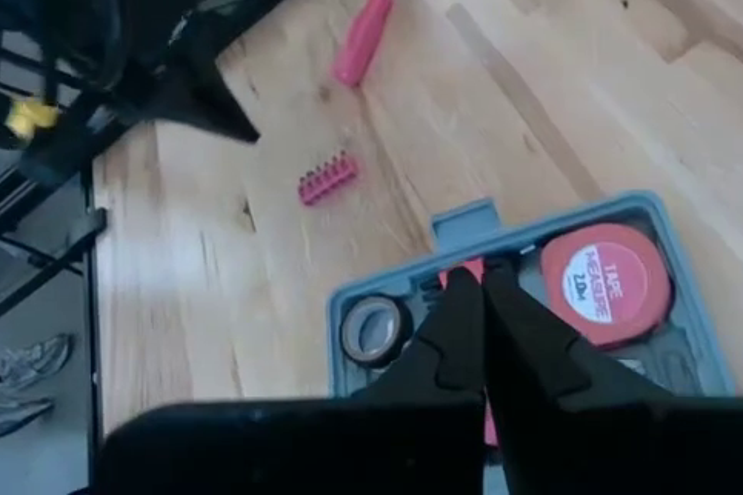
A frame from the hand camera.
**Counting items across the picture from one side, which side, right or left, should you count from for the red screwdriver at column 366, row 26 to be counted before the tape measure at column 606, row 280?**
left

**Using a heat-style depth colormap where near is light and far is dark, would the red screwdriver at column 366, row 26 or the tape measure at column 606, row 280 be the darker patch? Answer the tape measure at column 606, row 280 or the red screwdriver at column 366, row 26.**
the red screwdriver

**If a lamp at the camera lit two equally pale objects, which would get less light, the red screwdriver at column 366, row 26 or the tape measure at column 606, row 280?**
the red screwdriver

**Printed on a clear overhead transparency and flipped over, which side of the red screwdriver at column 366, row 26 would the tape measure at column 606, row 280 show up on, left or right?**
left

